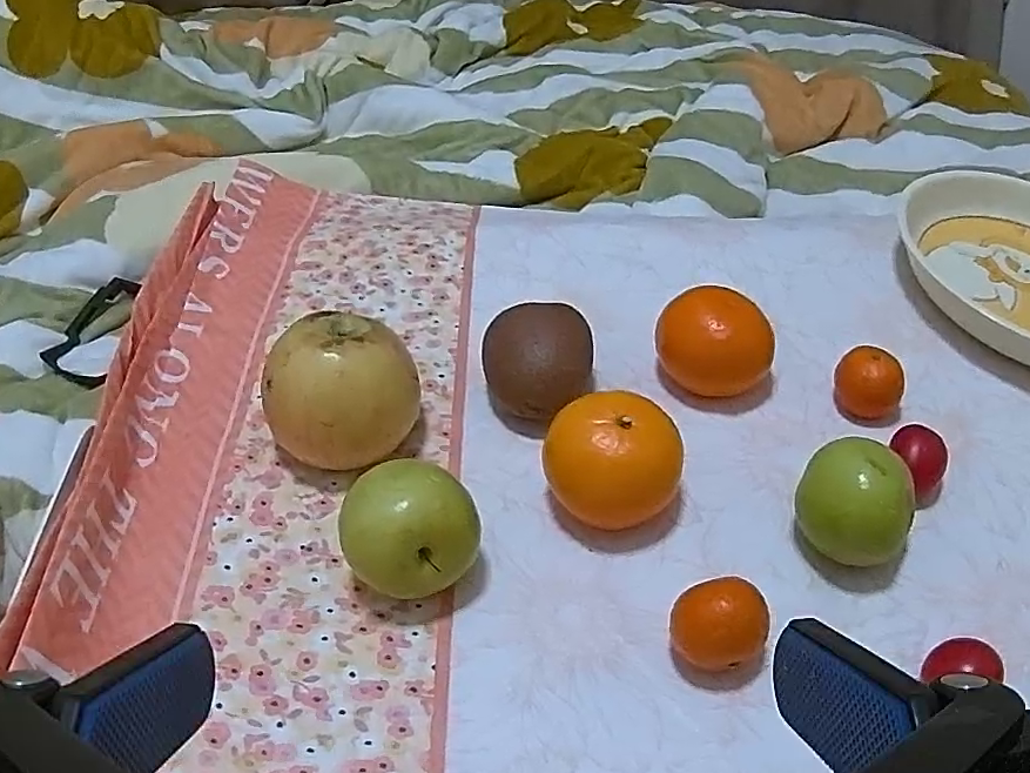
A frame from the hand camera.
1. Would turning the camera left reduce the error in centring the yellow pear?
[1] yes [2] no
1
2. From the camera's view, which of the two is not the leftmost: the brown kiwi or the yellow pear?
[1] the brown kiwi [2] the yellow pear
1
